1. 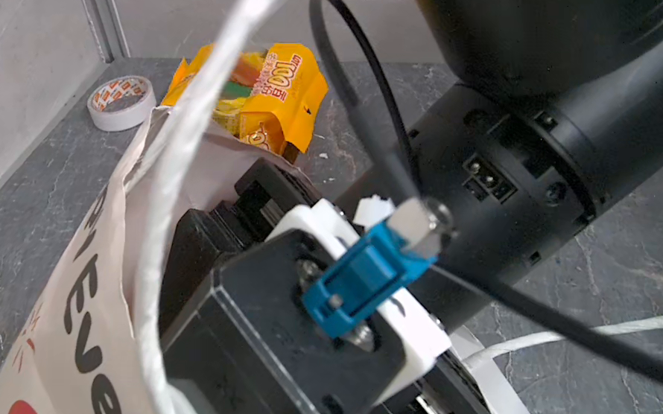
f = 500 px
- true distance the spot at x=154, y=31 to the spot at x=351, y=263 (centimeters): 79.7
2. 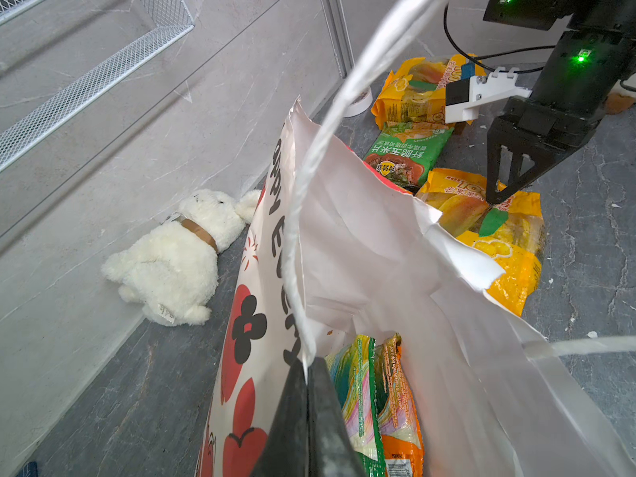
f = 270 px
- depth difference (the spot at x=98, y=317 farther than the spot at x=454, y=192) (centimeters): 11.3
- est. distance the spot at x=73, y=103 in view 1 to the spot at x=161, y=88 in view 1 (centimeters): 13.5
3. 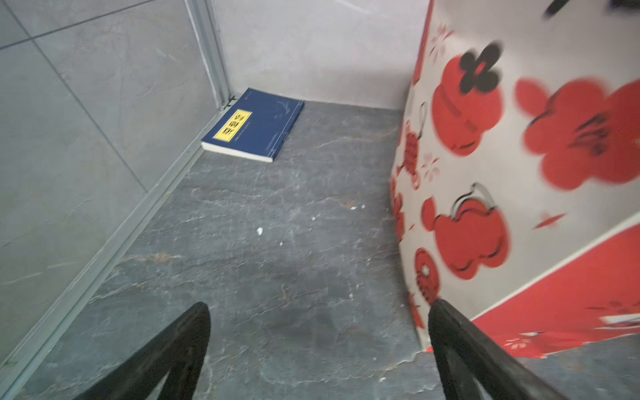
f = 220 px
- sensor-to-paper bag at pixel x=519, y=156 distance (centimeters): 10.3
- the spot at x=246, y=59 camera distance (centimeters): 50.8
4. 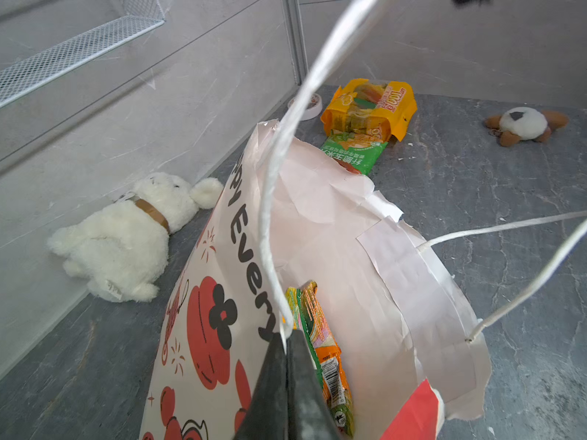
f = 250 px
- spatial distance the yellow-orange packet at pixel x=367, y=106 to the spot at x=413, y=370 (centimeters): 45.2
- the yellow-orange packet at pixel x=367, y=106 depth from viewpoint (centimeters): 50.5
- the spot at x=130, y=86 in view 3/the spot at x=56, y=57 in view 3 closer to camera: spot at x=56, y=57 in view 3
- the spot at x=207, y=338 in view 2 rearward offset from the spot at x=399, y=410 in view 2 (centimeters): 19.3
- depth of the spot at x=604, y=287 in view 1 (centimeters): 44.8
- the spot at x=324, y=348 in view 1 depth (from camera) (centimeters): 9.8
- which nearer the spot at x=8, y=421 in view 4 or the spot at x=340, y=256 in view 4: spot at x=340, y=256 in view 4
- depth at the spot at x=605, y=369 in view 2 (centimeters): 25.1
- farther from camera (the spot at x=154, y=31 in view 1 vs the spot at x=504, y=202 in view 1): spot at x=154, y=31 in view 1
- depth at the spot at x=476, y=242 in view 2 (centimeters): 29.0
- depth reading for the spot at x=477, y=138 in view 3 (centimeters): 12.5
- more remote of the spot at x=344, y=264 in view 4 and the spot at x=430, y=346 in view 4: spot at x=344, y=264 in view 4
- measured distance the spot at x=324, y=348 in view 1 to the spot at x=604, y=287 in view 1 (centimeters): 40.3
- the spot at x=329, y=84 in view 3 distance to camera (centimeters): 50.9
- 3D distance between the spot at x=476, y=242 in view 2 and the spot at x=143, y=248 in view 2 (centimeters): 44.8
